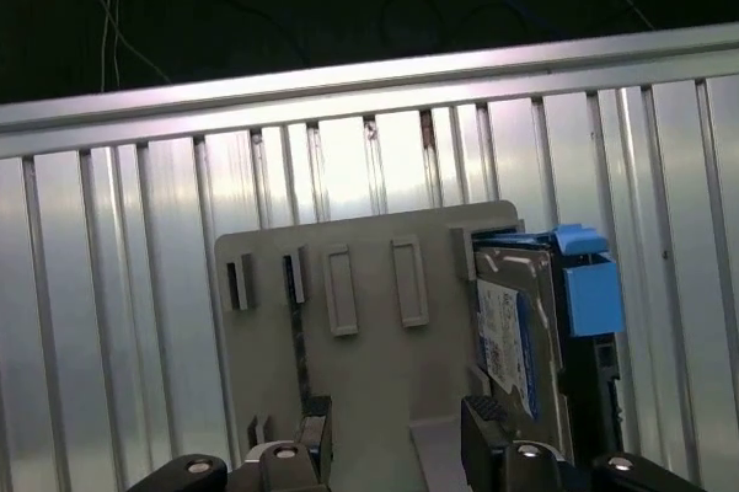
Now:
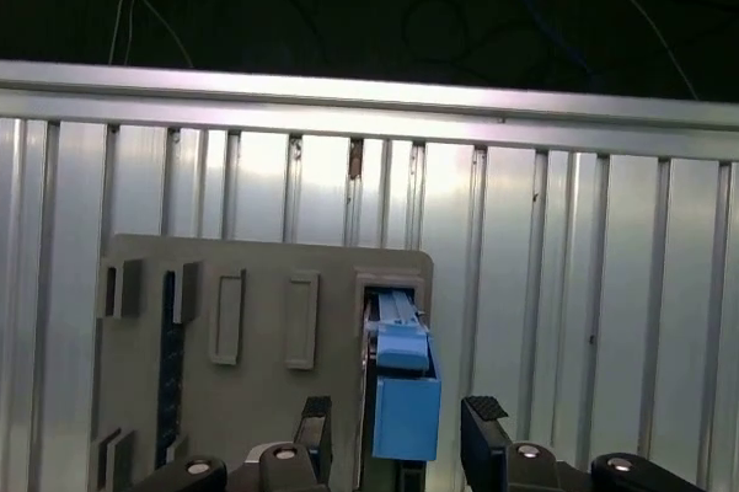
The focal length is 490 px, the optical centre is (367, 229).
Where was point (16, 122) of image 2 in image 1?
[107, 150]
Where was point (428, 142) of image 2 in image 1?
[489, 101]
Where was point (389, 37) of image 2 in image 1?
[369, 39]
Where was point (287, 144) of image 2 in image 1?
[362, 126]
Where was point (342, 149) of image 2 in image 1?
[413, 121]
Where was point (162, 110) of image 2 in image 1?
[242, 114]
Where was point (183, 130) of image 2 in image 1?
[264, 130]
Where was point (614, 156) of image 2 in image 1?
[655, 86]
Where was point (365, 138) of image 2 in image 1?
[432, 108]
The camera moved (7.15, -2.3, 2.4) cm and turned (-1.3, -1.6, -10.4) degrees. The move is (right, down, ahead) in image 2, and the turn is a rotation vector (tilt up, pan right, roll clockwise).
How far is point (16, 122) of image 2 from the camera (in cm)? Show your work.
Match in image 1: (107, 150)
Lens distortion: small
Without the rotation = (107, 150) rotated by (1.3, 1.6, 10.4) degrees = (142, 96)
Shift in x = 142 - 16 = 126 px
Pixels from centre = 142 - 367 = -225 px
Depth = (focal length * move right - pixels from centre * move ahead) / shift = (490 * 7.15 - (-225) * 2.4) / 126 = (3503.5 - (-540)) / 126 = 4043.5 / 126 = 32.1 cm
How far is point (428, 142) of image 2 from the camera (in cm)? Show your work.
Match in image 1: (489, 101)
Lens distortion: small
Without the rotation = (489, 101) rotated by (1.3, 1.6, 10.4) degrees = (527, 114)
Shift in x = 527 - 428 = 99 px
Pixels from centre = 527 - 367 = 160 px
Depth = (focal length * move right - pixels from centre * move ahead) / shift = (490 * 7.15 - 160 * 2.4) / 99 = (3503.5 - 384) / 99 = 3119.5 / 99 = 31.5 cm
